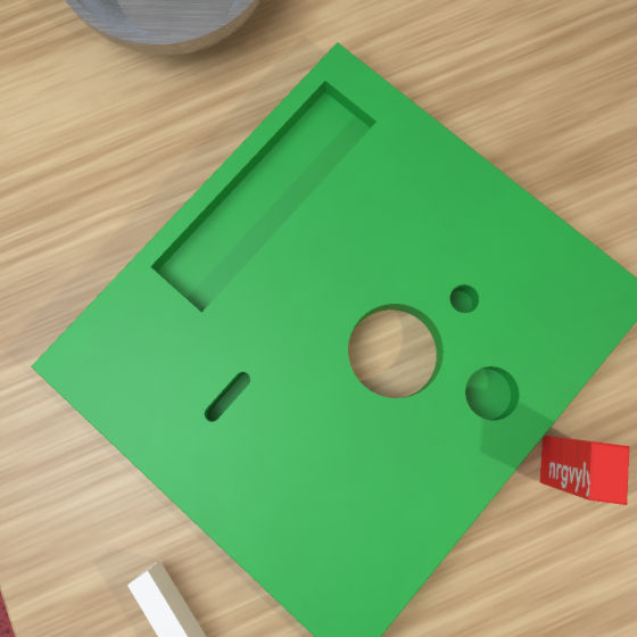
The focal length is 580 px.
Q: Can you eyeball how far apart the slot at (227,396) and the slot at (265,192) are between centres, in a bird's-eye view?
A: 0.093 m.
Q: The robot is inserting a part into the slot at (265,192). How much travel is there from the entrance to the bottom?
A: 0.010 m.
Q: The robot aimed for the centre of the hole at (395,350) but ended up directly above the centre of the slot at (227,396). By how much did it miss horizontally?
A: 0.075 m.
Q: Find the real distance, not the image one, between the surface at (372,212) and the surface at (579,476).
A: 0.137 m.
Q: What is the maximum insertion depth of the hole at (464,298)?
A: 0.013 m.
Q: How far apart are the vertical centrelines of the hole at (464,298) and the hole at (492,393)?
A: 0.042 m.
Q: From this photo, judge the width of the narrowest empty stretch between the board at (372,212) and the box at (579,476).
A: 0.004 m.
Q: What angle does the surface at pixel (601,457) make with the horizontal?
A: 0 degrees.
